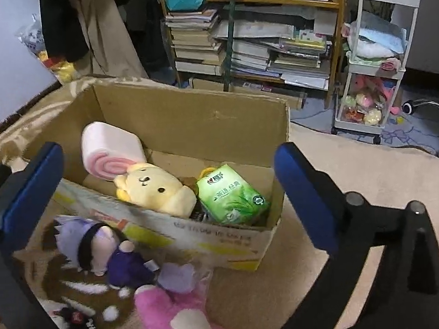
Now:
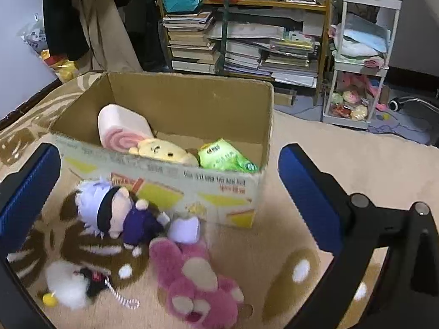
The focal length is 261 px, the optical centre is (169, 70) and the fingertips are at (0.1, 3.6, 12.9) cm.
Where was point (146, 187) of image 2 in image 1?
[132, 227]
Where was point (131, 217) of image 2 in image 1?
[116, 259]
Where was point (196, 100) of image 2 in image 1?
[196, 117]
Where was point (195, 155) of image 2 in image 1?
[193, 187]
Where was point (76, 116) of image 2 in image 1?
[58, 134]
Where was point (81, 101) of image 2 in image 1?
[63, 117]
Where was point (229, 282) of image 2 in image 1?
out of view
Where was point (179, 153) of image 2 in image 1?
[173, 187]
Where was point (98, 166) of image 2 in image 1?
[77, 199]
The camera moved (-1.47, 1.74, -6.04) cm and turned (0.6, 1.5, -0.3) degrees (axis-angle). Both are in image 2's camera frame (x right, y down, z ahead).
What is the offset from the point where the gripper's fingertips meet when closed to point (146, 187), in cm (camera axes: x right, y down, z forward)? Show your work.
Same point in image 1: (132, 227)
Lens distortion: too large to triangulate
Estimated depth ≈ 25.8 cm
Right of the camera ≈ -2.5 cm
Down from the camera ≈ 12.5 cm
From the fingertips = (right, down, depth) - fingertips = (-2.5, 12.5, 25.8) - (0.1, 3.6, 12.9) = (-2.6, 8.9, 12.9) cm
Between the fingers? no
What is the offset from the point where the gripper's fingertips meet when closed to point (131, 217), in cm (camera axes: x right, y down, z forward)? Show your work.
Same point in image 1: (116, 259)
Lens distortion: too large to triangulate
Estimated depth ≈ 24.8 cm
Right of the camera ≈ -4.1 cm
Down from the camera ≈ 16.0 cm
From the fingertips = (right, down, depth) - fingertips = (-4.1, 16.0, 24.8) - (0.1, 3.6, 12.9) = (-4.2, 12.4, 11.9) cm
Between the fingers? no
